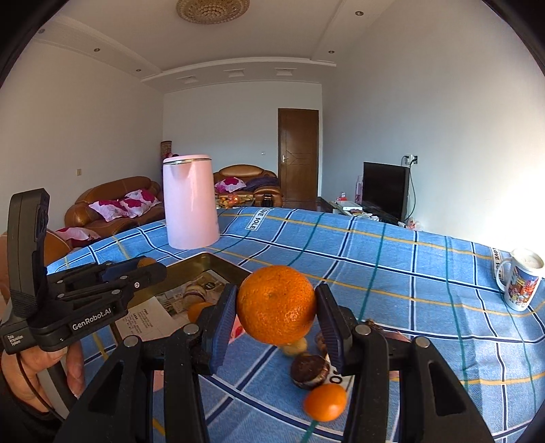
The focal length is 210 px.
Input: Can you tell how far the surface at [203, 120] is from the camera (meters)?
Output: roughly 3.79 m
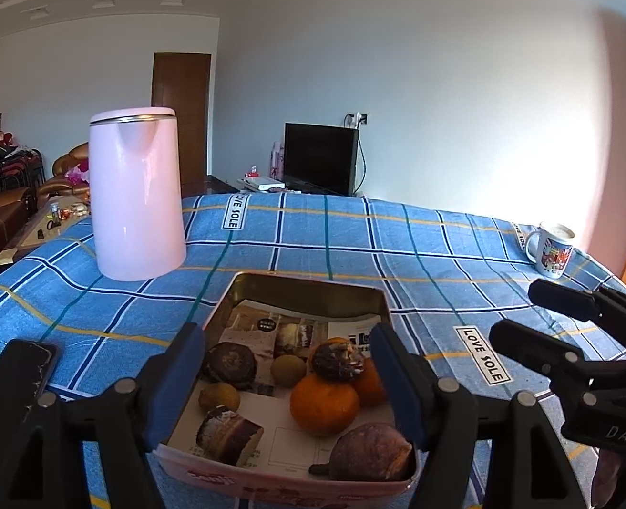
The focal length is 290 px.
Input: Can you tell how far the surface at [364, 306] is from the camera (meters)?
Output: roughly 0.29 m
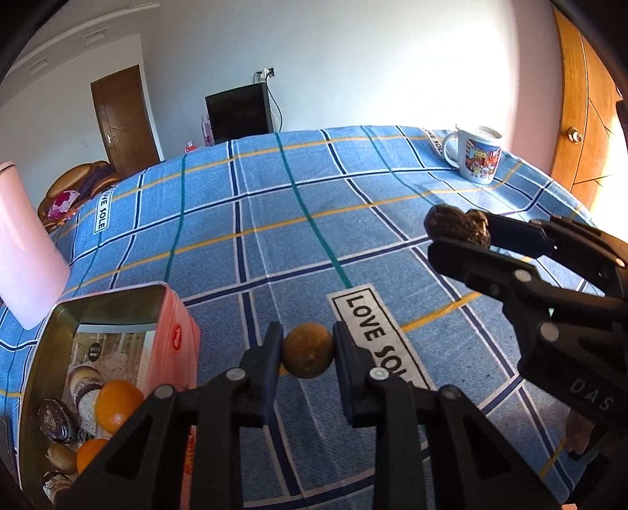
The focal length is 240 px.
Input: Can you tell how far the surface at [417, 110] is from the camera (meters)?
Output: roughly 0.88 m
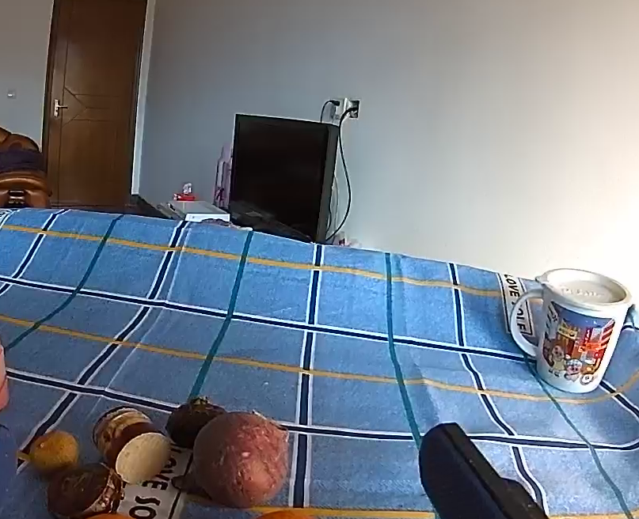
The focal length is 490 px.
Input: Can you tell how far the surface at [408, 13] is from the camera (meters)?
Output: roughly 1.54 m
